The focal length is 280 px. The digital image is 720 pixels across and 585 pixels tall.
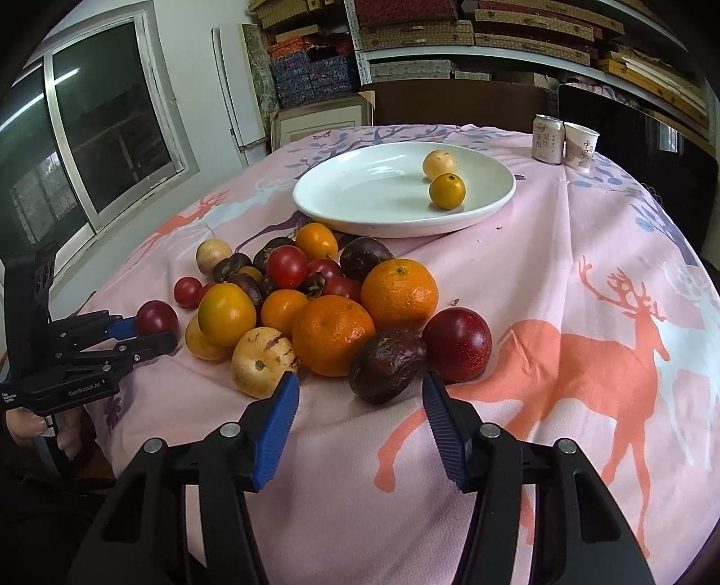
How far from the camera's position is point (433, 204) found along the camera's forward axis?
275 millimetres

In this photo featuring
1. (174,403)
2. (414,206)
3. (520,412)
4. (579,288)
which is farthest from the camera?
(414,206)

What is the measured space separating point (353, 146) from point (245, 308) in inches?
19.78

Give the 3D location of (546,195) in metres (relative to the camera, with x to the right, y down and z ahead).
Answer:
(0.240, -0.145, 0.281)

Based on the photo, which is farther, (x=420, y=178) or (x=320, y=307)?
(x=420, y=178)

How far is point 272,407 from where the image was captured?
0.283 feet

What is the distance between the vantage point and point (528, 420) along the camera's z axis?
112mm

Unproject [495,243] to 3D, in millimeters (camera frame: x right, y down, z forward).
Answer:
(120, -56, 223)

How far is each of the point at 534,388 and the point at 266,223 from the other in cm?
32.8

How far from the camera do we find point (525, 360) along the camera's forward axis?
13.5cm

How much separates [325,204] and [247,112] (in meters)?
1.492

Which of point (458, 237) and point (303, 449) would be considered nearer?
point (303, 449)

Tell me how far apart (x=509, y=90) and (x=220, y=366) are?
1.352 m

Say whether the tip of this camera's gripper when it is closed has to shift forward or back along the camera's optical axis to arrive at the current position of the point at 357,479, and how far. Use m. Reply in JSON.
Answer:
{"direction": "back", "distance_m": 0.021}

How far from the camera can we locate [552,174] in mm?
332

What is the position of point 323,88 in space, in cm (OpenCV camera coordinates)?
(-21.7, -122.6, 119.5)

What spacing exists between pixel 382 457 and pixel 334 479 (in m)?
0.025

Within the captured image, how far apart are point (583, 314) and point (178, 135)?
1.625 meters

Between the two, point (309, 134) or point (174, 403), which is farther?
point (309, 134)

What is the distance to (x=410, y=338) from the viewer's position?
129mm

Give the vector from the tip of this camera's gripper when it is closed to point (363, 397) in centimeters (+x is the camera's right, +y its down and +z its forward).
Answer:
(0.0, 0.7, -0.2)

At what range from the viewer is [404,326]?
0.159m

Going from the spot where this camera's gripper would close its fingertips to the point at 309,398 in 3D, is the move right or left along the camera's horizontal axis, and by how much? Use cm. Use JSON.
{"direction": "left", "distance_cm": 2.9}

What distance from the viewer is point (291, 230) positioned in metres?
0.299

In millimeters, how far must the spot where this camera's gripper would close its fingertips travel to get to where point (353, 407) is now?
17

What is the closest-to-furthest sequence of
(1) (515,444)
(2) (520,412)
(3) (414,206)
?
(1) (515,444)
(2) (520,412)
(3) (414,206)

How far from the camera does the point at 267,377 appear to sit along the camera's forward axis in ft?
0.451
